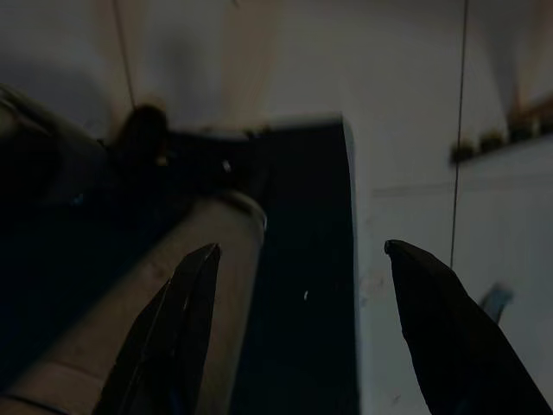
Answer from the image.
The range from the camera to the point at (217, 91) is 62 cm.
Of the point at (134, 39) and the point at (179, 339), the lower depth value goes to the point at (179, 339).
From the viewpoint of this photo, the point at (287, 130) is 64 cm away.
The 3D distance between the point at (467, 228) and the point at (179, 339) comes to 75 cm.
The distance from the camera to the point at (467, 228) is 71 cm.
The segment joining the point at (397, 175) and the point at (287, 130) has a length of 23 cm.
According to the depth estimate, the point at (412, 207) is 69 cm from the camera.
